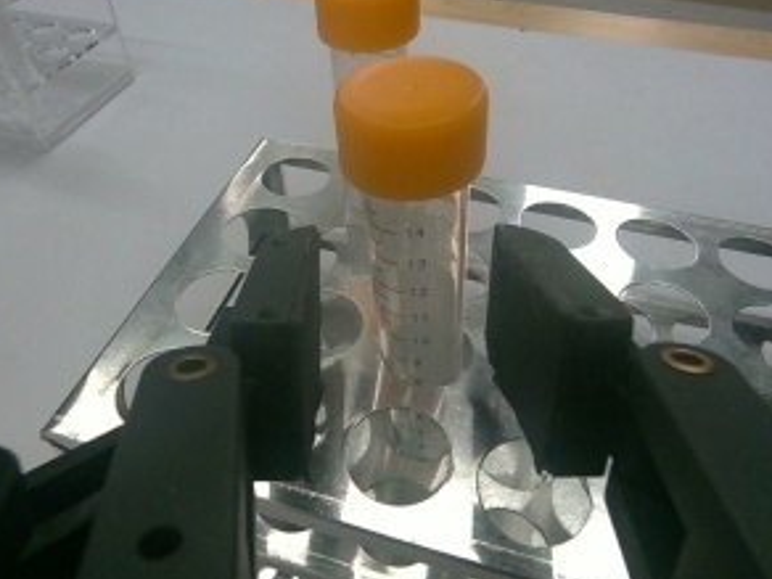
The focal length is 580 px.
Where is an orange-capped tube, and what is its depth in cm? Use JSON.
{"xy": [413, 101], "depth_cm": 7.3}
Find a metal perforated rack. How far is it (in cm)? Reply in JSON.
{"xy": [429, 514], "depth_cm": 9.2}
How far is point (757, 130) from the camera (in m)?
0.304
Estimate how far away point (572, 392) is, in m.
0.075
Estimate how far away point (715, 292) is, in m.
0.126
